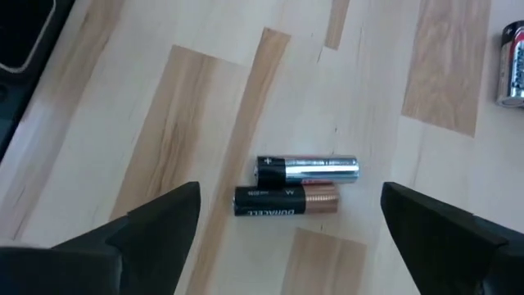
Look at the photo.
In image coordinates where y increases downward, which object has the bigger y value: the silver-and-black battery at (510, 97) or the copper-topped battery at (313, 199)? Answer in JSON. Answer: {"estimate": "the copper-topped battery"}
Scanning the image from right to left, is the silver-and-black battery at (510, 97) passed before the copper-topped battery at (313, 199)? Answer in JSON. Answer: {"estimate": "yes"}
Horizontally speaking, is the silver-and-black battery at (510, 97) between the copper-topped battery at (313, 199) and the left edge of the image? Answer in JSON. Answer: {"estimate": "no"}
